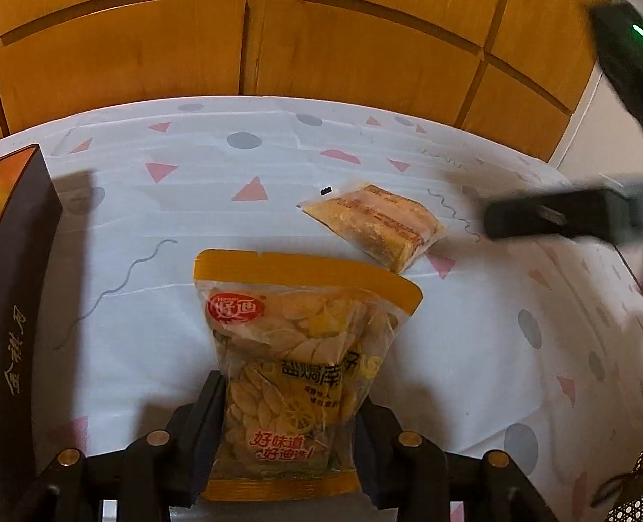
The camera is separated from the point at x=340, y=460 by nine centimetres.
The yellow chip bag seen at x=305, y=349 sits nine centimetres from the camera.
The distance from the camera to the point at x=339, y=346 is nine centimetres.
